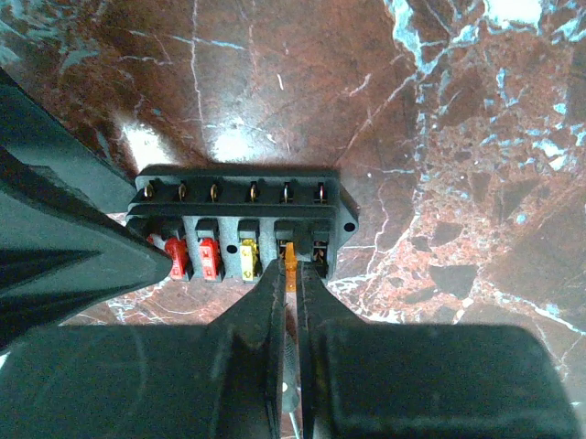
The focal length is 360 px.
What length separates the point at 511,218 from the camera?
172mm

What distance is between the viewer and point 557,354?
22.4cm

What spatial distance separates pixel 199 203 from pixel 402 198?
0.09 meters

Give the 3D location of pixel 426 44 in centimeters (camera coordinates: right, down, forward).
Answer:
(4.9, -6.7, 13.3)

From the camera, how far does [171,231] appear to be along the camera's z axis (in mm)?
148

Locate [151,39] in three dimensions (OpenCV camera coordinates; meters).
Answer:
(-0.056, -0.070, 0.137)

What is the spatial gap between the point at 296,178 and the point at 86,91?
0.10m

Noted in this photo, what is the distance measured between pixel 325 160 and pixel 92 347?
0.14 m

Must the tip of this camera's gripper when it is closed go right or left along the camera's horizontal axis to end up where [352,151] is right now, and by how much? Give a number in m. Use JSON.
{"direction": "right", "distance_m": 0.030}

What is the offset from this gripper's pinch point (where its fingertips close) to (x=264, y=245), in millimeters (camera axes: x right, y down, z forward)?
(-8, -8, 7)

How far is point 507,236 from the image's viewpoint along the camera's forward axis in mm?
178

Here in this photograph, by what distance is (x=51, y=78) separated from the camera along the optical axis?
0.15m

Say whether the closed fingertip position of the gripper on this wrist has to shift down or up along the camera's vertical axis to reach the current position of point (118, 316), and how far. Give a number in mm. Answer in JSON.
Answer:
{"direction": "down", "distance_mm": 42}

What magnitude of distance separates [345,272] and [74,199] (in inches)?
5.28

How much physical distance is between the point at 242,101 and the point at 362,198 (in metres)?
0.07

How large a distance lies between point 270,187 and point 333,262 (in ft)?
0.14

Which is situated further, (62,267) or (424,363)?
(62,267)

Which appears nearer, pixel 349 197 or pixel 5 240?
pixel 5 240

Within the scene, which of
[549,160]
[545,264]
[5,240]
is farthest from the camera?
[545,264]

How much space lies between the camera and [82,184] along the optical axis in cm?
15.3

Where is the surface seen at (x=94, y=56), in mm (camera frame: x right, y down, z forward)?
(-80, -66, 142)

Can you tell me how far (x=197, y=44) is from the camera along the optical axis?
137 mm

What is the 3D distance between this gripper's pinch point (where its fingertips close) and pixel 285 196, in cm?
3.0

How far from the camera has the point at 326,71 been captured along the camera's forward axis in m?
0.14

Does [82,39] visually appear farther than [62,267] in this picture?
Yes

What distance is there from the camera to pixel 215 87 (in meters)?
0.15

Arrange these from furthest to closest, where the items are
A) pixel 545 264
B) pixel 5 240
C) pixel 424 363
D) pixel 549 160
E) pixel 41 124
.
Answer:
pixel 545 264, pixel 549 160, pixel 41 124, pixel 5 240, pixel 424 363
